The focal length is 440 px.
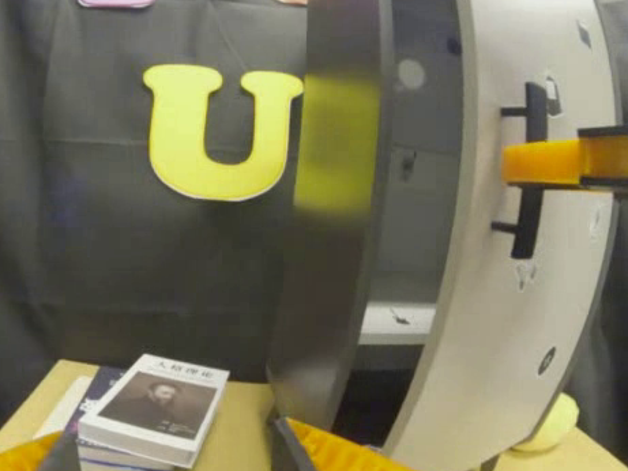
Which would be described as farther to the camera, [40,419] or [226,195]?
[226,195]

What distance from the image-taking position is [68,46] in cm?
79.8

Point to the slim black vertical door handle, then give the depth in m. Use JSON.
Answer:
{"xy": [529, 225], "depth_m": 0.315}

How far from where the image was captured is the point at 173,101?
0.895 metres

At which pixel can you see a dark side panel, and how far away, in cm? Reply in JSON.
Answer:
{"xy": [339, 174], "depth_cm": 56.7}

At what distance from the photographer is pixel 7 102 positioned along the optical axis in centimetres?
74.8

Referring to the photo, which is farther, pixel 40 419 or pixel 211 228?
pixel 211 228

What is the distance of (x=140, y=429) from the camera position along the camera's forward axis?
56.0 cm

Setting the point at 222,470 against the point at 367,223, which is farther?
the point at 222,470

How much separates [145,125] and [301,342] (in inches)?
24.70

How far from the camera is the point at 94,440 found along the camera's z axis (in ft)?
1.743

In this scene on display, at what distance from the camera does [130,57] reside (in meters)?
0.855

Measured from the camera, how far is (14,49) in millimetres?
739

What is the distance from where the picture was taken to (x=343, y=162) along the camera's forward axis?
55.3 cm

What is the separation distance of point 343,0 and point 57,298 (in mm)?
894

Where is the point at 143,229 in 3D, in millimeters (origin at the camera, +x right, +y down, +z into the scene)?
(-373, -15, 906)

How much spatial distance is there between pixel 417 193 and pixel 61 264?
76.7 cm

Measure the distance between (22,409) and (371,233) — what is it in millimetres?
727

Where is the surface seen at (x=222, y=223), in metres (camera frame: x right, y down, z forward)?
(-0.205, -0.030, 0.965)
